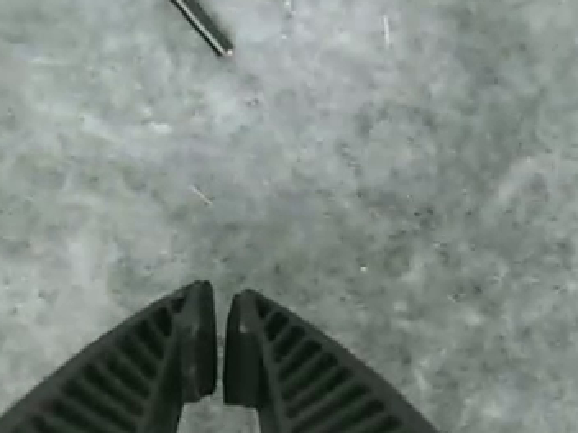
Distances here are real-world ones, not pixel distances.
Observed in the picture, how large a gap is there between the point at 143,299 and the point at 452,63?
0.073 metres

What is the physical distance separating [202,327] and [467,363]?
0.054 meters

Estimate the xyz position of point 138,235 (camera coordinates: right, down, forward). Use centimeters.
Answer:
(-2.7, 0.3, 13.4)

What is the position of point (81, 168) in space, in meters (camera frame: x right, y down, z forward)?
(-0.038, -0.009, 0.133)

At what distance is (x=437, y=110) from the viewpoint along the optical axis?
0.142 metres

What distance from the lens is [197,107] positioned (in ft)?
0.445

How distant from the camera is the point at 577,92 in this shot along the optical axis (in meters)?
0.145

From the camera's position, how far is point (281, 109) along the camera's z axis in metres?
0.138

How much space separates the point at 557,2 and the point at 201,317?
0.092 meters

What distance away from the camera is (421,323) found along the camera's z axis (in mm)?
141

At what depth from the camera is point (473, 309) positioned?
0.467 feet

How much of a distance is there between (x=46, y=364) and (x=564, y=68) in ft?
0.369

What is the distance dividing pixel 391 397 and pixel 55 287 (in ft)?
0.213

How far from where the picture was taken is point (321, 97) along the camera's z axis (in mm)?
139

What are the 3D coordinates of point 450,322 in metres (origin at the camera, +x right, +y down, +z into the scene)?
(0.031, 0.020, 0.142)

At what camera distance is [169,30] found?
135mm

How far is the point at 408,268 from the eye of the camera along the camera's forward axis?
0.462 feet

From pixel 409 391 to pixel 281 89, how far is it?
6.2 centimetres
